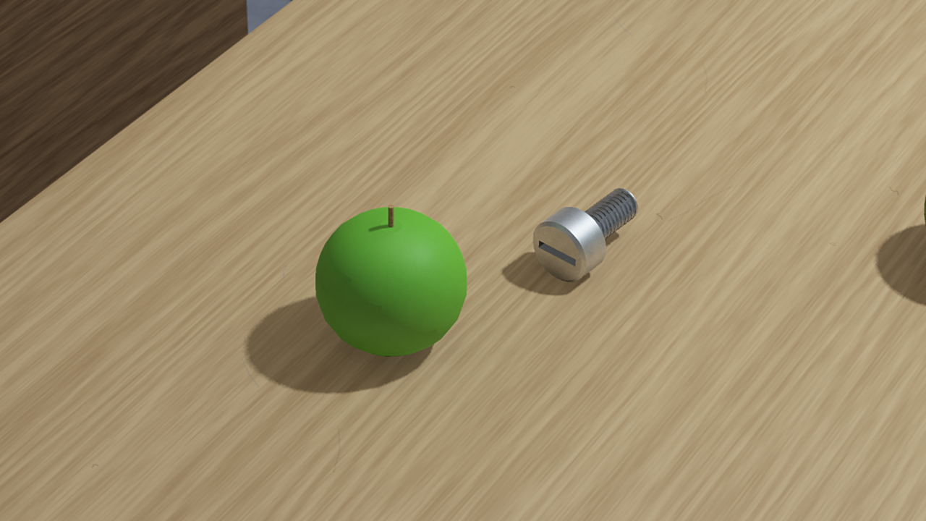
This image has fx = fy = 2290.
I'd like the distance from the camera to the bolt seen at (581, 235). I need it in millimetres. Reply in plain English. Answer: In camera coordinates, the bolt seen at (581, 235) has a depth of 1008 mm.
Could you work out the distance between the bolt seen at (581, 235) and point (438, 227)? I need it in millimetres. Reply in plain English. Answer: Point (438, 227) lies at a distance from the bolt seen at (581, 235) of about 75 mm.
Give me the depth of point (13, 362). I need it in millimetres. Reply in plain English. Answer: In camera coordinates, point (13, 362) has a depth of 976 mm.
Depth estimate for point (670, 472), please. I need it in millimetres. Reply in plain English. Answer: The photo places point (670, 472) at a depth of 929 mm.
What depth would a depth sensor at the camera report for point (366, 222)? I need it in millimetres. Reply in plain English. Answer: In camera coordinates, point (366, 222) has a depth of 961 mm.
If I'm looking through this camera, how far away is point (417, 236)? I need it in millimetres. Reply in plain English. Answer: Point (417, 236) is at a depth of 954 mm.
Give me the range from the camera to point (595, 213). I need it in millimetres. Reply in plain English. Answer: In camera coordinates, point (595, 213) has a depth of 1028 mm.
How far off is point (438, 227) from whoever took this picture? I need it in millimetres. Reply in plain English. Answer: The range from the camera to point (438, 227) is 966 mm.
